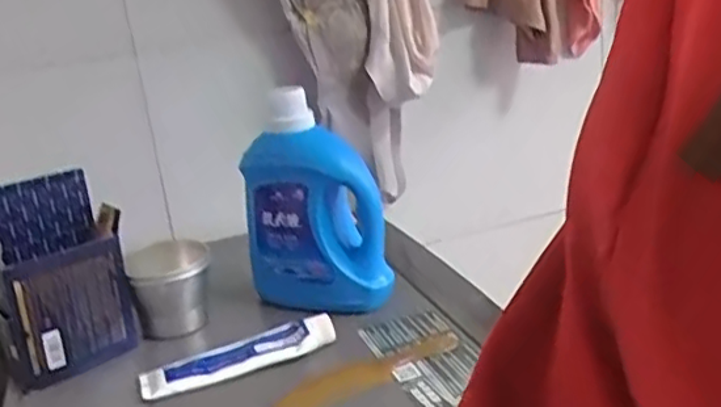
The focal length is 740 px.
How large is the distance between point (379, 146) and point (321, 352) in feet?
1.38

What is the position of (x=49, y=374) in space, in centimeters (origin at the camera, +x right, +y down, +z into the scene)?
(-31.8, 17.5, 75.5)

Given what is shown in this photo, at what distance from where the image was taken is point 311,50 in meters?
1.01

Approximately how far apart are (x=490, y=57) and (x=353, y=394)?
65.3cm

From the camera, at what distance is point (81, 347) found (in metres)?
0.78

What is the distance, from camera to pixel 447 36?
108.9 cm

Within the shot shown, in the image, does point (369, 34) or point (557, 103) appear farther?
point (557, 103)

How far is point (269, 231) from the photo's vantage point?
0.83 meters

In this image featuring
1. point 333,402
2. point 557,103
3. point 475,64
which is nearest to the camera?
point 333,402

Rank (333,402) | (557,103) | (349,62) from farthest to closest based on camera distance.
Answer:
1. (557,103)
2. (349,62)
3. (333,402)

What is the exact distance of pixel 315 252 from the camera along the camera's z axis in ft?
2.75

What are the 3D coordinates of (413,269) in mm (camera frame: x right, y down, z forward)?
(86, 107, 1199)

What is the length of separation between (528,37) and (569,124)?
8.41 inches

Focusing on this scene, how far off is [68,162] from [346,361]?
587 mm

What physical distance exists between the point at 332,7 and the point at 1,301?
0.56 meters

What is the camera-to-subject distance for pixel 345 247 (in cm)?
83.1

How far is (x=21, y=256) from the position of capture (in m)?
0.75

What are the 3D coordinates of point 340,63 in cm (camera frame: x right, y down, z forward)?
(-2.8, -19.5, 103.3)

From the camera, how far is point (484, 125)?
47.14 inches

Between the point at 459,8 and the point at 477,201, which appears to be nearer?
the point at 459,8

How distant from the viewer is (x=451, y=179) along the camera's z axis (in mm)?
1200

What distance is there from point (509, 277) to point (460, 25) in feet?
1.50

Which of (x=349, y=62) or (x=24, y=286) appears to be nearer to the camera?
(x=24, y=286)
